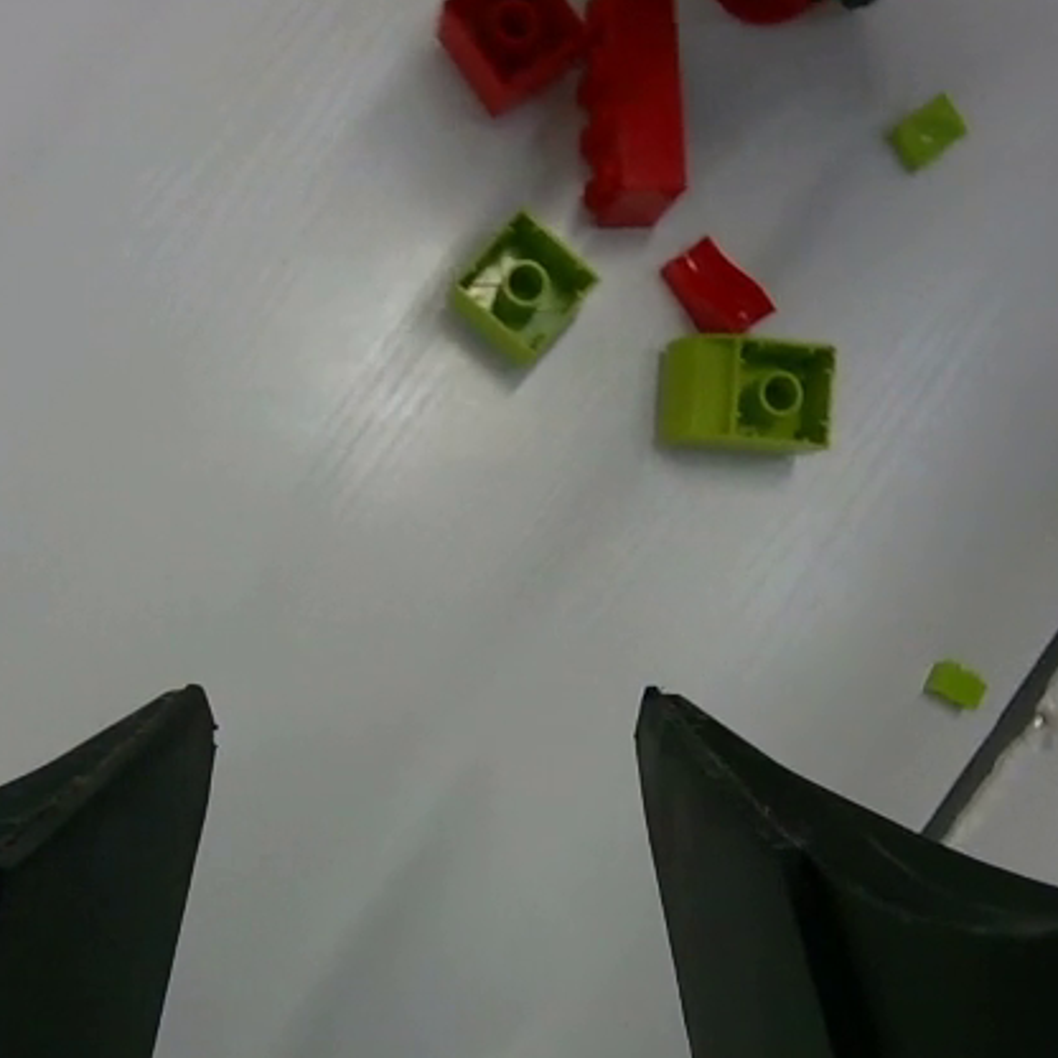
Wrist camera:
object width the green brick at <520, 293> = 3.2 cm
